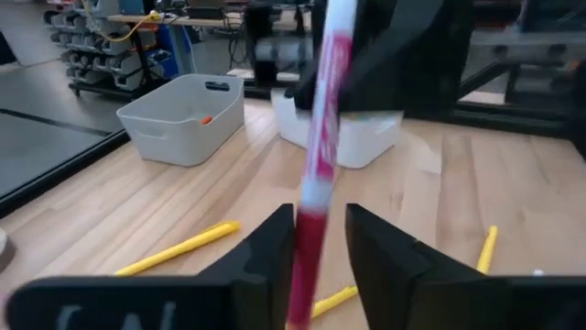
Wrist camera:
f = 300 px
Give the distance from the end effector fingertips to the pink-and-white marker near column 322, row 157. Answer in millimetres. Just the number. 25
